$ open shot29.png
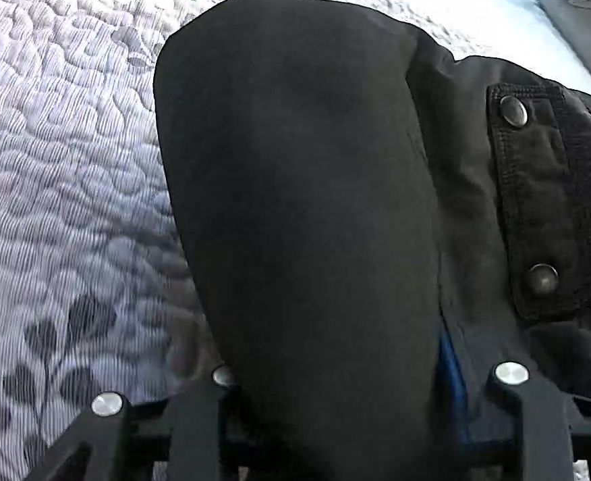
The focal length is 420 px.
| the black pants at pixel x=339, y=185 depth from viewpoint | 13.1 centimeters |
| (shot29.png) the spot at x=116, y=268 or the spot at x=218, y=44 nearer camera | the spot at x=218, y=44 |
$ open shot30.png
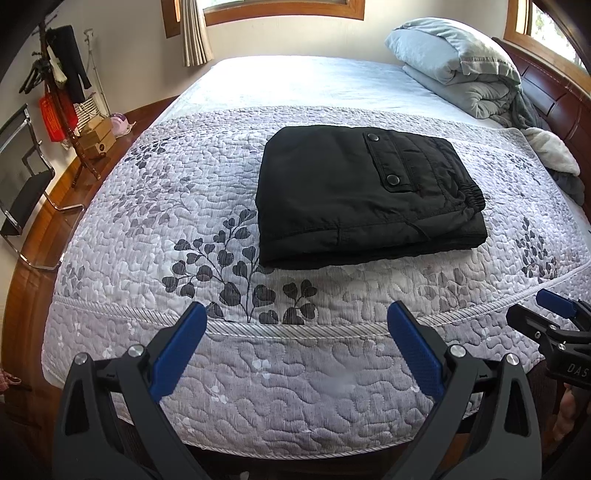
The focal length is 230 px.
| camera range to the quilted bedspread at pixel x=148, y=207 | 33.1 centimeters |
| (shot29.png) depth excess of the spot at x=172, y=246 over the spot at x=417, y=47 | 5.6 centimeters |
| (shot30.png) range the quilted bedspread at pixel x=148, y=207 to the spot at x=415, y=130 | 67.1 centimeters |
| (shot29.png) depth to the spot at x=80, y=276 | 19.2 centimeters |
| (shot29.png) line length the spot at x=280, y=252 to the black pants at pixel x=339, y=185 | 3.0 centimeters |
